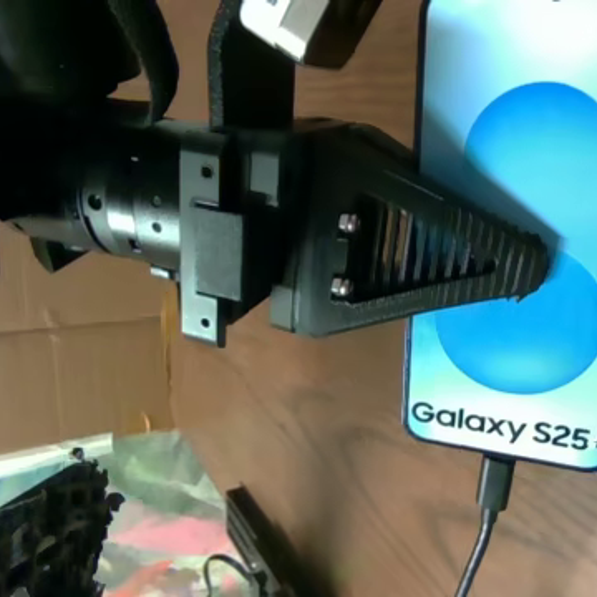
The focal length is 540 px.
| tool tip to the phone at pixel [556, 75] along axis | 9.3 centimeters. |
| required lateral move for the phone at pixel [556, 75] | Right. |
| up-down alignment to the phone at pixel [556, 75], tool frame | 6.5 centimeters up. |
